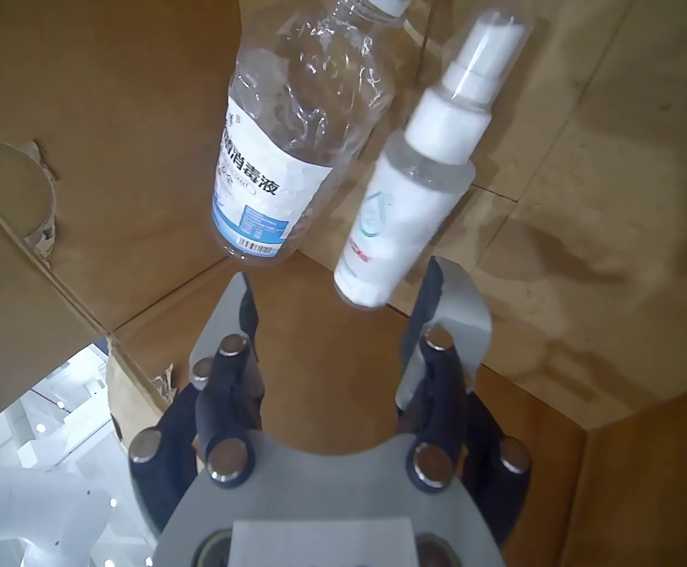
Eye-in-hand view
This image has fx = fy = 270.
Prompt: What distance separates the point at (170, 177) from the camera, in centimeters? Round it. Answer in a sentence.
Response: From the lens, the point at (170, 177) is about 16cm away.

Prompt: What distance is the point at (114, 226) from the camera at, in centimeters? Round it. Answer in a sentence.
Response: The point at (114, 226) is at a depth of 15cm.

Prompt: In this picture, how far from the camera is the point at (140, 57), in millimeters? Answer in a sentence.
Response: The point at (140, 57) appears at a camera distance of 119mm.

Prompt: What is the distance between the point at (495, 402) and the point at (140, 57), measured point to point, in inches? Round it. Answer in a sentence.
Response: The distance separating the point at (495, 402) and the point at (140, 57) is roughly 11in.

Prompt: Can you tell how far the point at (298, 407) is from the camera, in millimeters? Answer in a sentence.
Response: The distance between the lens and the point at (298, 407) is 158mm.

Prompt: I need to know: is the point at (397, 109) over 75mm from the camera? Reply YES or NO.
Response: YES.

